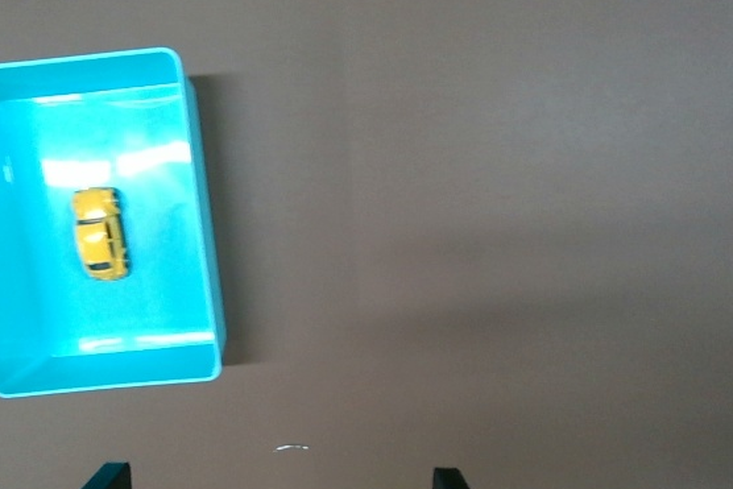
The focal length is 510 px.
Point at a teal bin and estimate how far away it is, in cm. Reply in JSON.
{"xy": [28, 133], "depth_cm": 56.6}
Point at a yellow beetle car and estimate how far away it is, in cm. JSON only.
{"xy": [98, 231], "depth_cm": 55.7}
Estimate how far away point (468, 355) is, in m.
0.63
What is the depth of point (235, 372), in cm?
63.1
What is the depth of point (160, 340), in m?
0.62
